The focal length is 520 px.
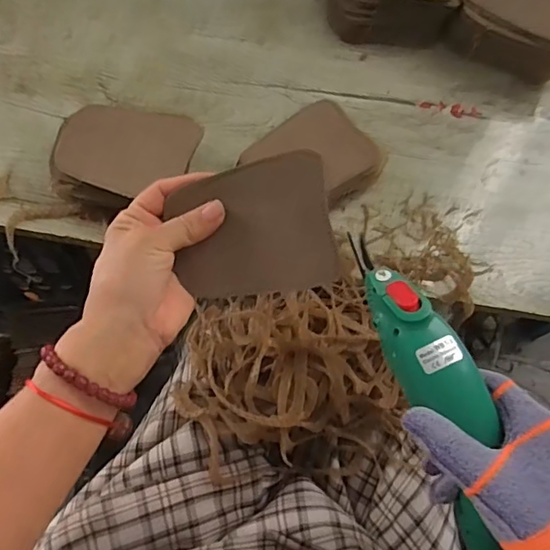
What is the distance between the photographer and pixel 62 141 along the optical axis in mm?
476

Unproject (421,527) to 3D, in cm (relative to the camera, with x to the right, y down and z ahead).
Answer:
(12.2, 21.0, 42.6)

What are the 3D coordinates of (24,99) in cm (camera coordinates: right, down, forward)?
(-25.9, -18.1, 55.2)

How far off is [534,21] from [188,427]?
0.524 meters

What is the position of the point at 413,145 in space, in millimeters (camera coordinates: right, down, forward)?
(144, -134, 543)

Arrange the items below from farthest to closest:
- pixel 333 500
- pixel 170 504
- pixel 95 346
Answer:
pixel 333 500
pixel 170 504
pixel 95 346

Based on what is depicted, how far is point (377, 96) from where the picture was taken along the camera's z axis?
0.569 metres

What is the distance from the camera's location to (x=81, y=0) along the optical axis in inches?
23.88

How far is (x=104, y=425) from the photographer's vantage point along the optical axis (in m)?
0.327

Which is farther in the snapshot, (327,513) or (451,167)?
(451,167)

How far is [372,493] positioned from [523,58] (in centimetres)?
45.8

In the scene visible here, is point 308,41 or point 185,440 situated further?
point 308,41

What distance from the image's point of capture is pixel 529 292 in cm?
47.8

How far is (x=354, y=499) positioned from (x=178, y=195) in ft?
0.956

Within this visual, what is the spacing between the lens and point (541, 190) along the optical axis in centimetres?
52.2

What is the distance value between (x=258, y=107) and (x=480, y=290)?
293 mm

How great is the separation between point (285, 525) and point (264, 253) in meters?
0.213

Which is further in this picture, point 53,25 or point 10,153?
point 53,25

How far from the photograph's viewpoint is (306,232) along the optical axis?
0.342m

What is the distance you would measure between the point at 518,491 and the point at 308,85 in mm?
451

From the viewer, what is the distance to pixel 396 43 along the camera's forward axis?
23.31 inches

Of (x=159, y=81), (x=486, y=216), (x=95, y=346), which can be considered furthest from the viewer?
(x=159, y=81)

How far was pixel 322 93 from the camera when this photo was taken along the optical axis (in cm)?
57.0
